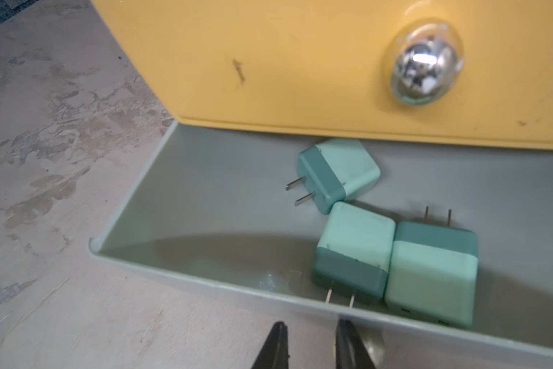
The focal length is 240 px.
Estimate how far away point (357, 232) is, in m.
0.14
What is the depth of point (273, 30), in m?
0.08
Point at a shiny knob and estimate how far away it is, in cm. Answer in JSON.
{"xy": [426, 49], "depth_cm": 6.4}
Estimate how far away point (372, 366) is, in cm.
7.1
